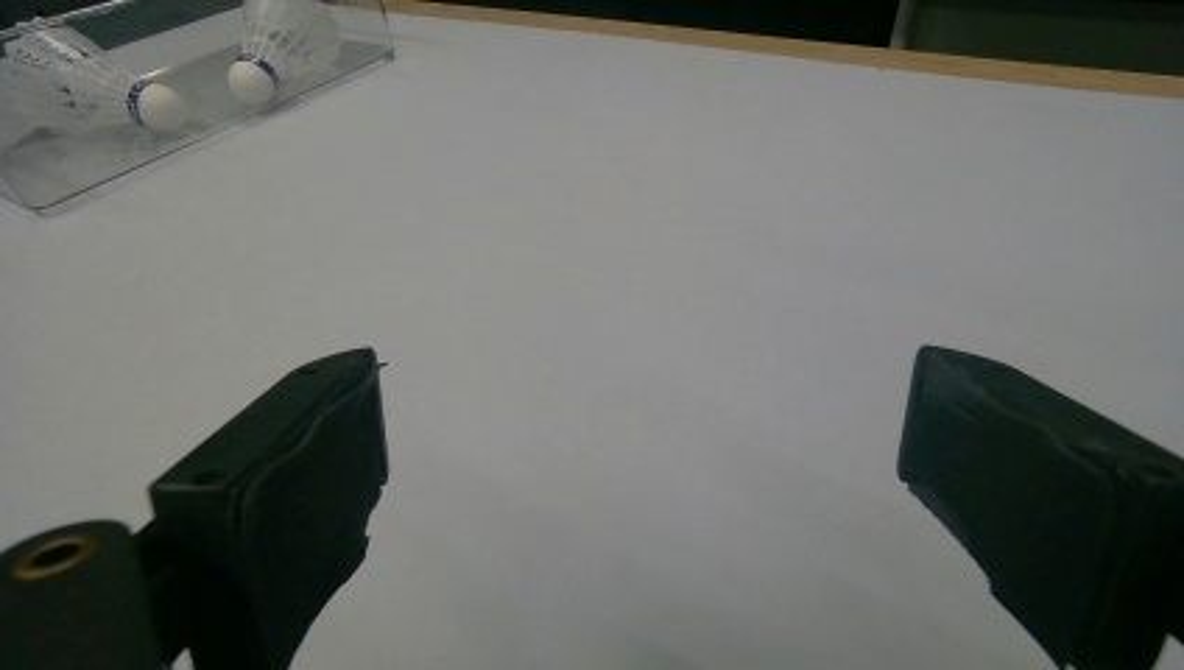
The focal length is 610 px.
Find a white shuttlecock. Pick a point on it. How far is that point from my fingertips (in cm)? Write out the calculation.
Where the fingertips would meet: pixel (639, 370), depth ≈ 11.2 cm
White shuttlecock: pixel (289, 37), depth ≈ 38.7 cm
Ahead = object depth - fingertip depth = 38.7 - 11.2 = 27.5 cm
Right of the fingertips ≈ -20.3 cm
Down from the fingertips ≈ -19.8 cm
Distance = sqrt(ahead^2 + right^2 + down^2) = sqrt(27.5^2 + (-20.3)^2 + (-19.8)^2) = 39.5 cm
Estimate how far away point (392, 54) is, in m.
0.453
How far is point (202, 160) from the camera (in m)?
0.341
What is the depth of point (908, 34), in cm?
148.3
